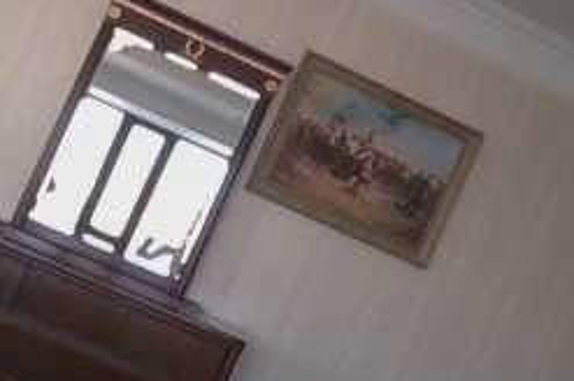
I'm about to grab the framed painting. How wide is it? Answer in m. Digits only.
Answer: 0.80
